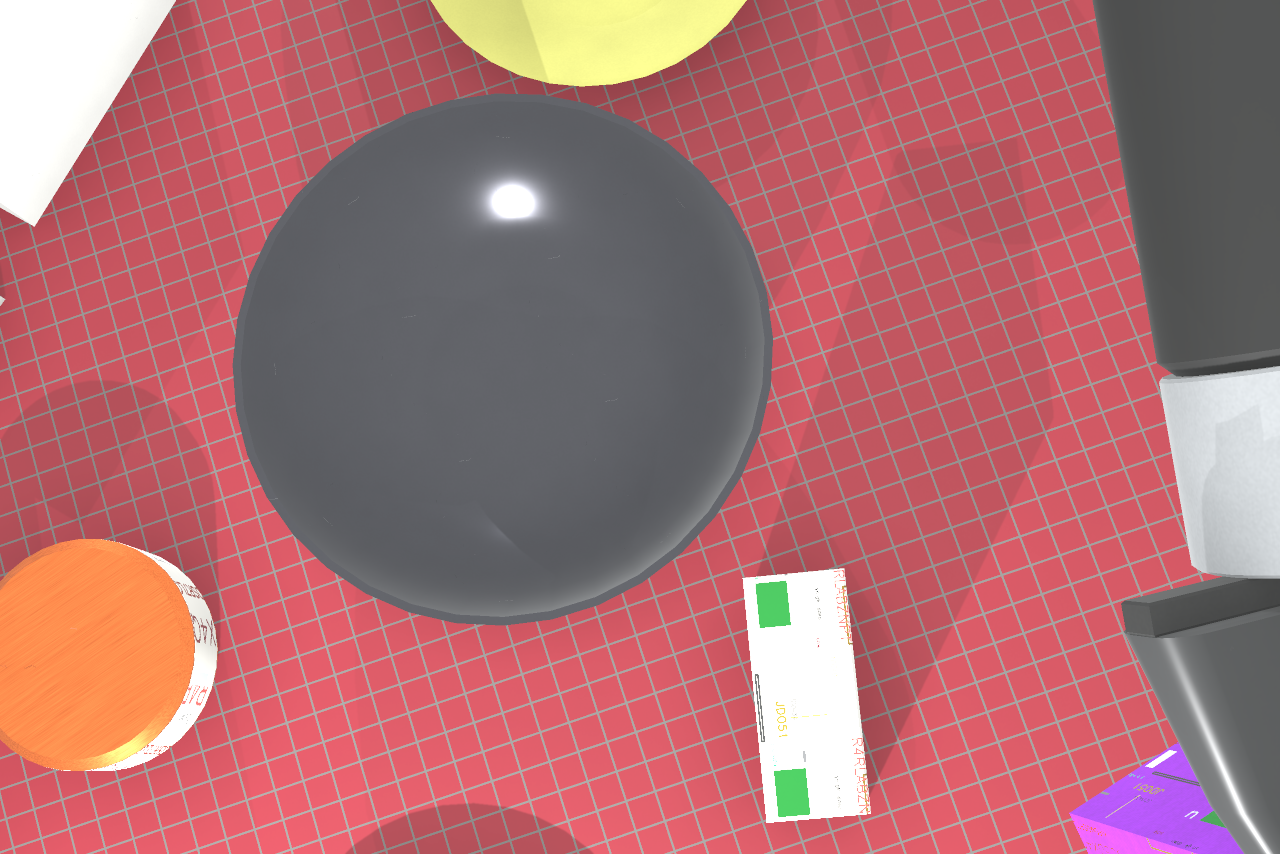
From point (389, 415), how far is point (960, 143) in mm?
246

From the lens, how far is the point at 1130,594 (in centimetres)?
65.6

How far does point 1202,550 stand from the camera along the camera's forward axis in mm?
322

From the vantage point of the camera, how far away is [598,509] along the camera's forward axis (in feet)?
2.195

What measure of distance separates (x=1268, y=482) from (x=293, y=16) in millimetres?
525

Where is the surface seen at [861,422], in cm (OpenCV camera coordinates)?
(8.4, -0.2, 67.7)

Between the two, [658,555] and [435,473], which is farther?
[435,473]

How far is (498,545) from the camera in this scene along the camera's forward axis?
666 millimetres

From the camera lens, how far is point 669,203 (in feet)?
2.164

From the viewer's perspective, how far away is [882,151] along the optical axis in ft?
2.284

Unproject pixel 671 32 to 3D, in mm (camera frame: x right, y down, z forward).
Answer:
(12, -155, 698)

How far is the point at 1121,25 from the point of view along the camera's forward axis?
1.036ft

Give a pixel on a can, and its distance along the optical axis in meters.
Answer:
(101,656), 0.650 meters

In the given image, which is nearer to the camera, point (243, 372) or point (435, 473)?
point (243, 372)

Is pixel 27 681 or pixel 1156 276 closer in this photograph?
pixel 1156 276

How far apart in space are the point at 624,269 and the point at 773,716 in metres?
0.191

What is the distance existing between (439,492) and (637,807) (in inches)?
5.50

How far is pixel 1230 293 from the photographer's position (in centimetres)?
30.3
